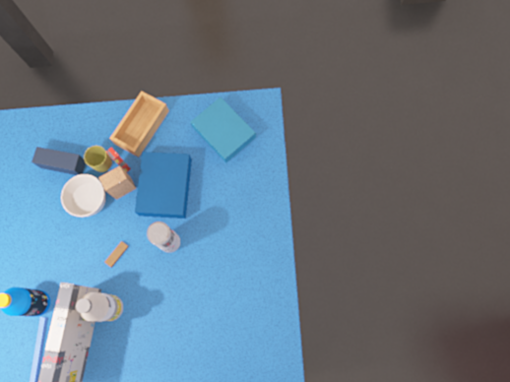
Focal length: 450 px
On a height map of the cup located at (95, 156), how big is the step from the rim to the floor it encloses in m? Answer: 0.053 metres
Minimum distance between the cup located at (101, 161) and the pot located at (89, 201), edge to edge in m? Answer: 0.021 metres
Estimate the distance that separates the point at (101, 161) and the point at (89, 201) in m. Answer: 0.113 metres
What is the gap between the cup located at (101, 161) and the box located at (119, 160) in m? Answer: 0.017 metres
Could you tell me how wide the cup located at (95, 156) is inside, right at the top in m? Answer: 0.055 metres
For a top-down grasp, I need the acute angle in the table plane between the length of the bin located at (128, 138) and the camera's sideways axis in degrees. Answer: 60 degrees
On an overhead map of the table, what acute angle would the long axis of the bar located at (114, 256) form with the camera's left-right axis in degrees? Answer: 53 degrees
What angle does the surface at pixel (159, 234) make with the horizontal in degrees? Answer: 1 degree
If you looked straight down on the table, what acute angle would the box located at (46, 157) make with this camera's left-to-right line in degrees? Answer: 12 degrees
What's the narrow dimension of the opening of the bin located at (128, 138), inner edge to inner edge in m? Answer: 0.062 metres
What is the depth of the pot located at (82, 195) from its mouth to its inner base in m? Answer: 0.038 metres
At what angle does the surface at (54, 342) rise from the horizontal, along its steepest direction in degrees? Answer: 1 degree
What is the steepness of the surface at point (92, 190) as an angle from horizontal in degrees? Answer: 1 degree
